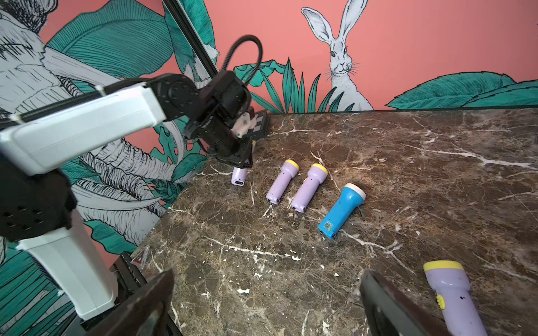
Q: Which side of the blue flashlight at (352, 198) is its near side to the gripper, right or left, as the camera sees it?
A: left
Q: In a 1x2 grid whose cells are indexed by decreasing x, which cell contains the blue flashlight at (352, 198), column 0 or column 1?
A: column 0
